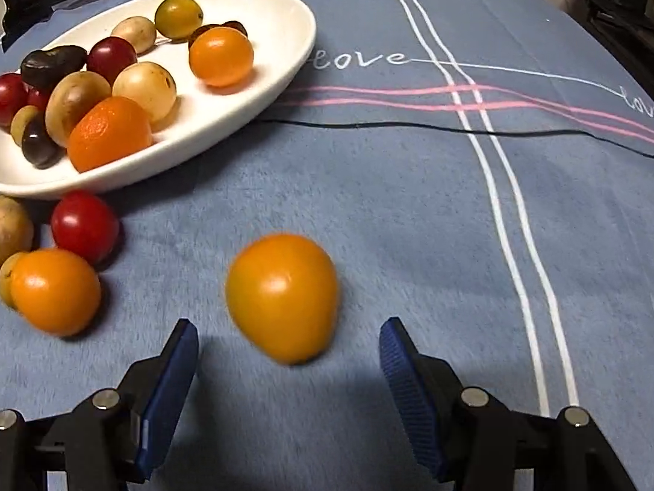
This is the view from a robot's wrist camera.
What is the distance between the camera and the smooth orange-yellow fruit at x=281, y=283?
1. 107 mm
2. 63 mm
1
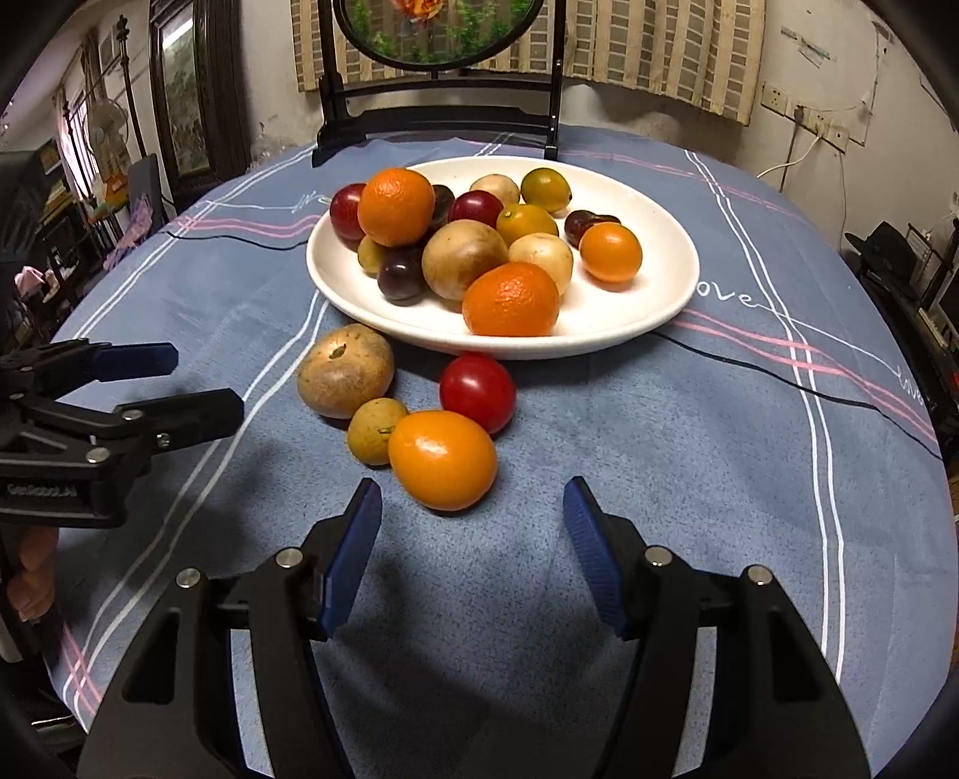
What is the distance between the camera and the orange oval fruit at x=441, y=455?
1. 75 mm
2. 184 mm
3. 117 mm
3
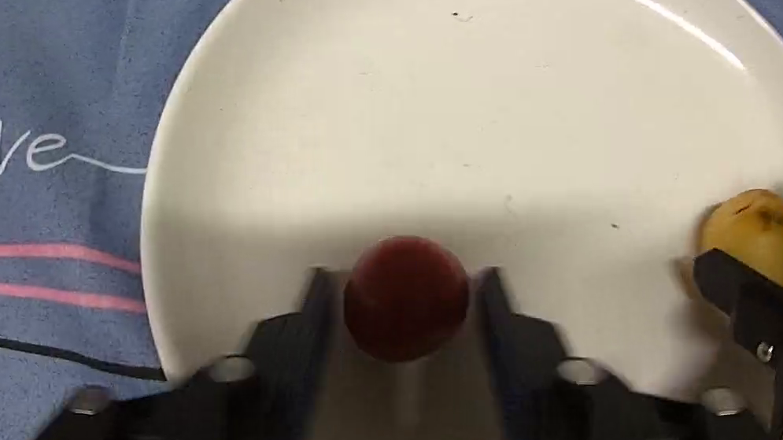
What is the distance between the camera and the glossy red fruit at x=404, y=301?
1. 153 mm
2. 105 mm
2
